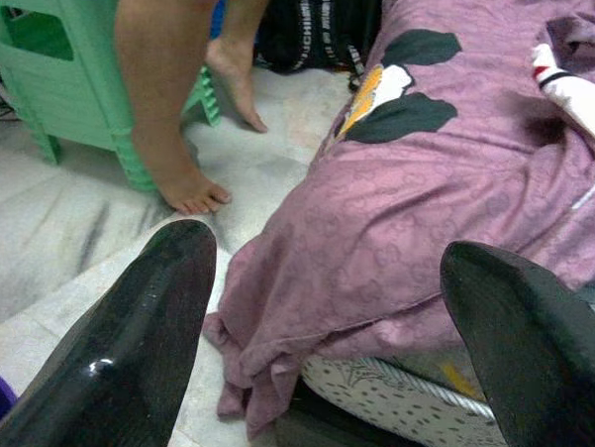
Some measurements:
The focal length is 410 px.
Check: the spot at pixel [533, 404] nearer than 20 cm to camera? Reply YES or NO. YES
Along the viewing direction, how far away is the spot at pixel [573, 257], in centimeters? It's about 20.2 cm away.
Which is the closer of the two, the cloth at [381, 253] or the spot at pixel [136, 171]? The closer one is the cloth at [381, 253].
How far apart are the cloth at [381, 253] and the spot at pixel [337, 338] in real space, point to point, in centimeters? It's about 6.9 cm.
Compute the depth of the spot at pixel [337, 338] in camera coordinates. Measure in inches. About 10.4 in from the camera.
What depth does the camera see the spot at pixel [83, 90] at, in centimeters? About 74.9 cm.
